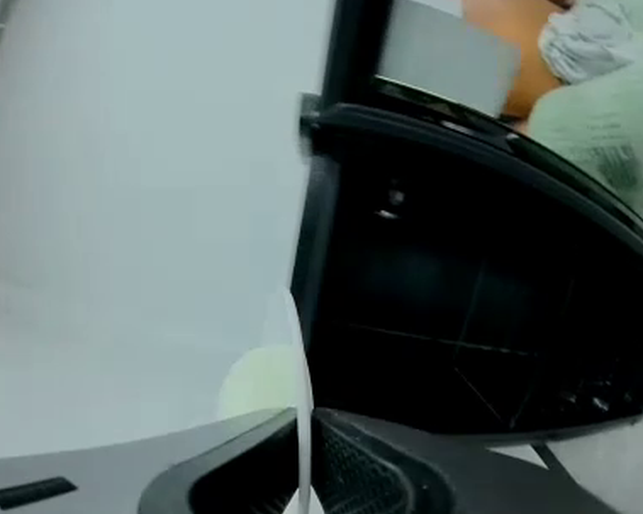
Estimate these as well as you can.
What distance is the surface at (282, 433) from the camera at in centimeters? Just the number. 8.1
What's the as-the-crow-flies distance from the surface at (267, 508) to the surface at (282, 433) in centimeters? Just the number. 3.1
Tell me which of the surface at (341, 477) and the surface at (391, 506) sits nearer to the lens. surface at (391, 506)
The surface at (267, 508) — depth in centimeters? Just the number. 6.8
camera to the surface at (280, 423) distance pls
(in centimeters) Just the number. 8.5
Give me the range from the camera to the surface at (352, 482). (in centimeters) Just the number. 6.9
